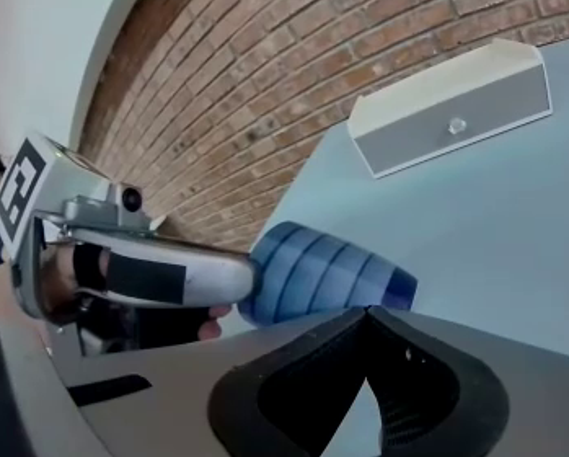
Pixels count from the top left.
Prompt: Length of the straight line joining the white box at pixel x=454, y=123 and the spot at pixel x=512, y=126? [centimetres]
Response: 7.4 cm

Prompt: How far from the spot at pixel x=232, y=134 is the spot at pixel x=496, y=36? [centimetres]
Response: 80.4 cm

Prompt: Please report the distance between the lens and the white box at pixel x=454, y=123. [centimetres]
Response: 20.6 cm

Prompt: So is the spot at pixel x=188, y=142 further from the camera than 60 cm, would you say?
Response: Yes

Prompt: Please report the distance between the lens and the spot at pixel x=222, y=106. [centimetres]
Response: 75.1 cm

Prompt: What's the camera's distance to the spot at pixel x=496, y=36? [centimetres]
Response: 28.1 cm

